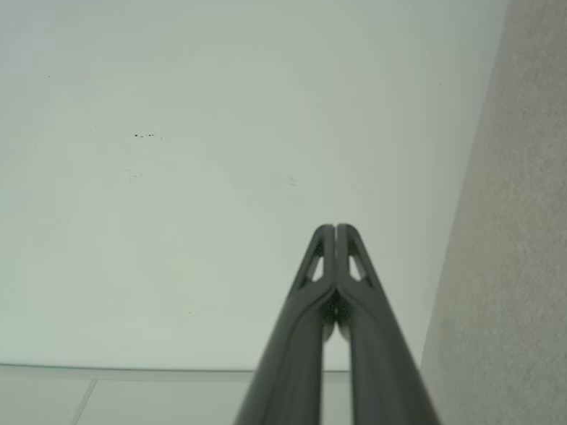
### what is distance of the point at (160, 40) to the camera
0.550 m.

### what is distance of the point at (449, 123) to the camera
0.541 m.

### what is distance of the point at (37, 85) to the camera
0.627 m.

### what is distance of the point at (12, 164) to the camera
0.731 m.

